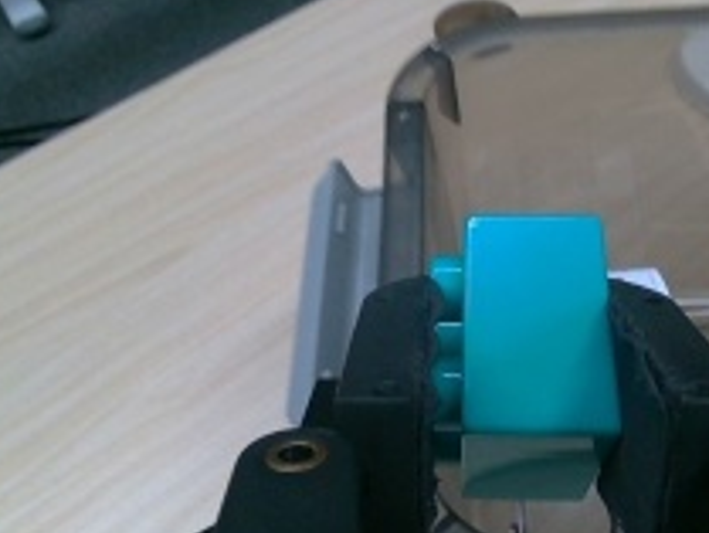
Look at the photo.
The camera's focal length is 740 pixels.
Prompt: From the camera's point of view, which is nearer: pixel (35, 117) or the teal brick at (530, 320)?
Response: The teal brick at (530, 320).

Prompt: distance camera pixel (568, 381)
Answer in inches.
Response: 3.5 in.

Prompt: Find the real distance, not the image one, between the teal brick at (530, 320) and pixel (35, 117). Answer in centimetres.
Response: 150.9 cm.

